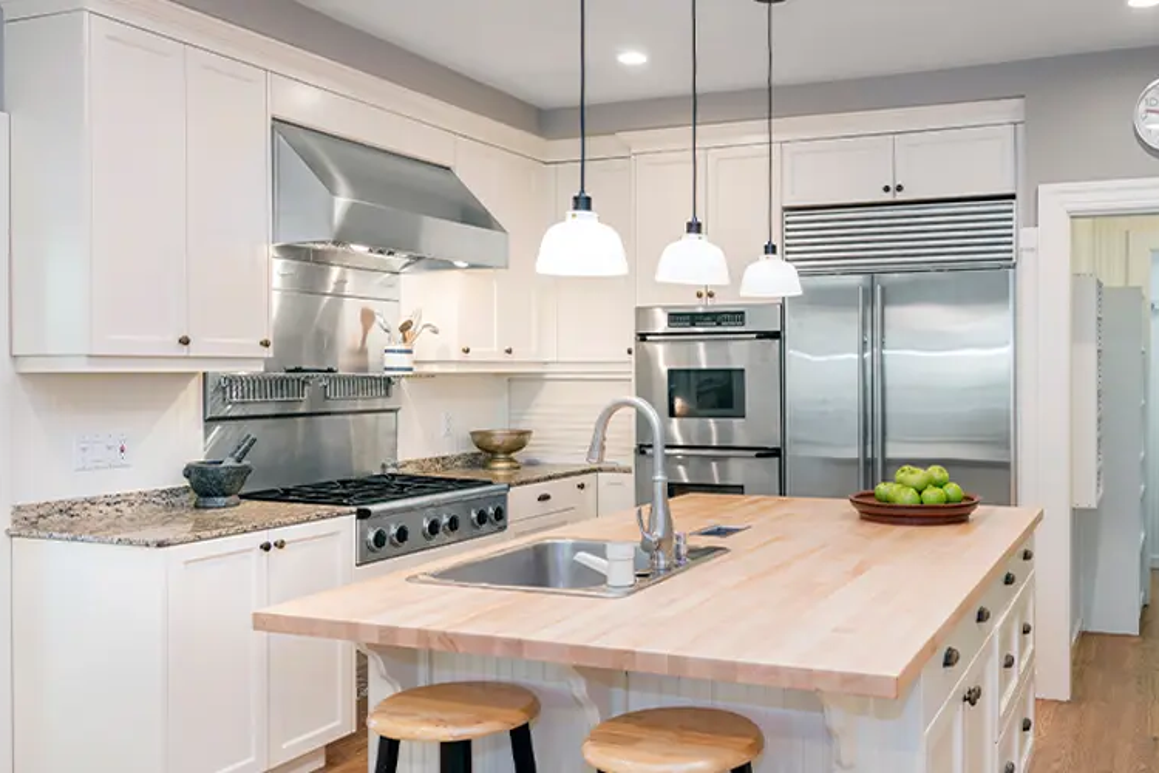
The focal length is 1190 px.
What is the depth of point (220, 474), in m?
3.716
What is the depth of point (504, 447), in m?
5.389
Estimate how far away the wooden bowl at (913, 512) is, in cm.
336.5
